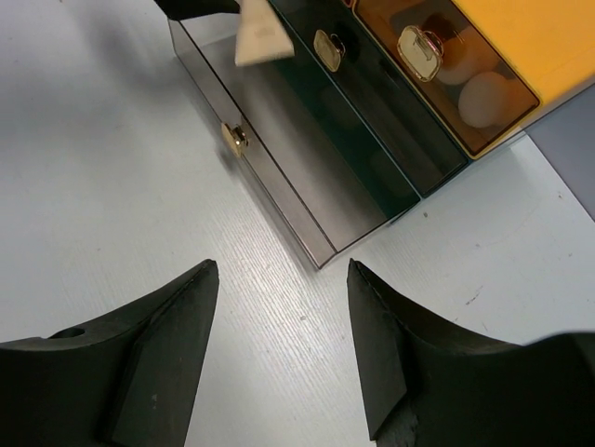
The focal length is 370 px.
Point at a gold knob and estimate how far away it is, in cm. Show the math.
Pixel: (234, 137)
Edge pixels: (227, 124), (243, 150)
Size in pixels = sqrt((243 - 227)^2 + (150 - 124)^2) = 31 px
True size: about 3.1 cm
Distance = focal length * true size / size in pixels = 370 * 3.1 / 31 = 37.0 cm
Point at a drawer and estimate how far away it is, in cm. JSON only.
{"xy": [323, 168], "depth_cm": 44.0}
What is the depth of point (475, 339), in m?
0.073
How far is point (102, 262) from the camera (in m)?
0.364
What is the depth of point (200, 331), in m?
0.126
